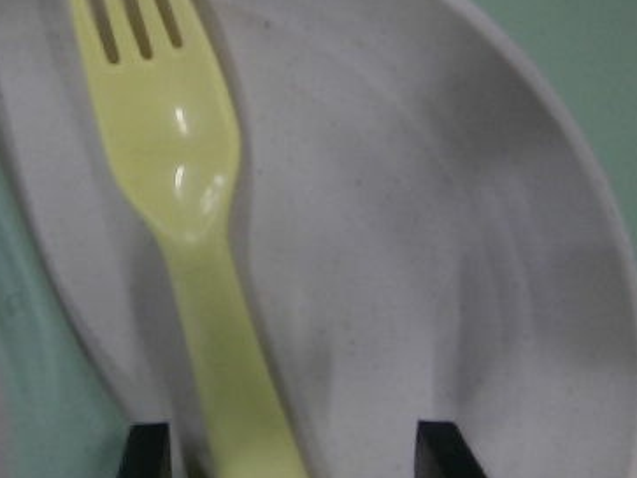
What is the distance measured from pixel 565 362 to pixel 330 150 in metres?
0.060

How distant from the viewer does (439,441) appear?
151 millimetres

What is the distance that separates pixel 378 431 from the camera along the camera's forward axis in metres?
0.178

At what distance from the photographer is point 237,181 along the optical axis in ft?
0.524

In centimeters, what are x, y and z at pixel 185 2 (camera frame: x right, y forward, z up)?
(-2.4, 14.3, 4.3)

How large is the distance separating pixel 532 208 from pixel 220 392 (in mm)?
69

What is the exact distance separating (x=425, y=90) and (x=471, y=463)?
0.066 meters

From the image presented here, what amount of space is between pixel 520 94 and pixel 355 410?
2.94 inches

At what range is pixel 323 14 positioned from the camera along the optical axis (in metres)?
0.148

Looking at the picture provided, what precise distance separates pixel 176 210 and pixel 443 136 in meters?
0.052

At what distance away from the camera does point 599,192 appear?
145mm

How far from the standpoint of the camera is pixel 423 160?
160 millimetres

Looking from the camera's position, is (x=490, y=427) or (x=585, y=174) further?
(x=490, y=427)

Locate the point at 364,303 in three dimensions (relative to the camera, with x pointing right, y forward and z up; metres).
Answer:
(0.009, 0.170, -0.013)

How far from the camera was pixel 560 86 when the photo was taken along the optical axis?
0.166m

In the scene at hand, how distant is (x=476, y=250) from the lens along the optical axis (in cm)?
16.4

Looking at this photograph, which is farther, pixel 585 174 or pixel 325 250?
pixel 325 250

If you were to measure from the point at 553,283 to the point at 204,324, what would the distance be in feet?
0.218

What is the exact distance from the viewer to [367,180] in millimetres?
163

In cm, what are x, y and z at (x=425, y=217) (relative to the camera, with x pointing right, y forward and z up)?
(2.1, 16.5, 0.4)
